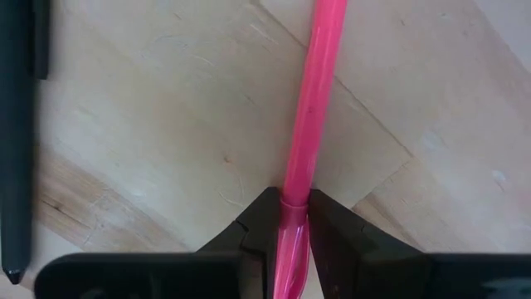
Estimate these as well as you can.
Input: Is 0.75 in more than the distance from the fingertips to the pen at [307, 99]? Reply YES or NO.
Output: NO.
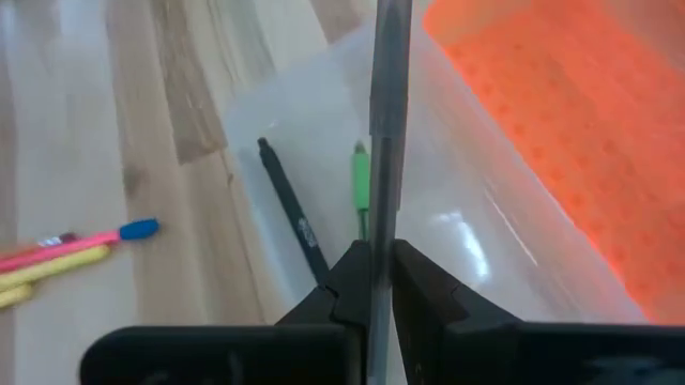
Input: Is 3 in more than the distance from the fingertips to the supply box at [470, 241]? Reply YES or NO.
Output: NO.
